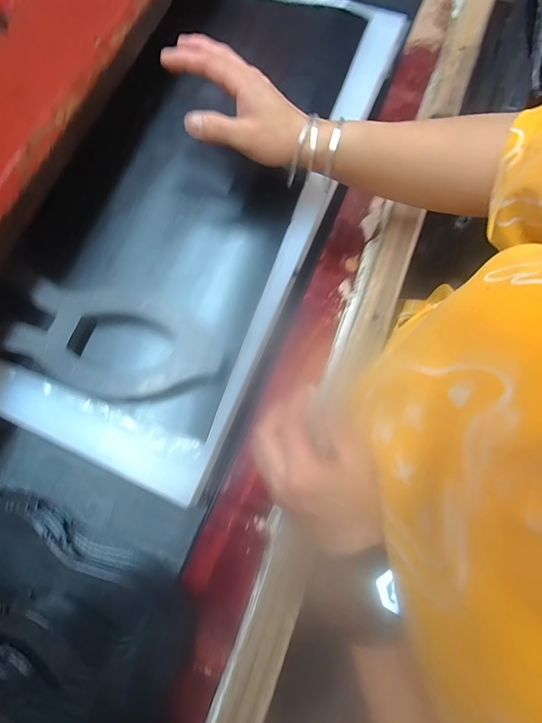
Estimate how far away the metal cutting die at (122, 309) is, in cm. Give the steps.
Endpoints: (6, 327), (219, 370)
Real size ~ 18.7 cm
Apparent size = sqrt((219 - 6)**2 + (370 - 327)**2) = 217 px
Focal length ~ 370 px
Depth = focal length * real size / apparent size = 370 * 18.7 / 217 = 31.9 cm
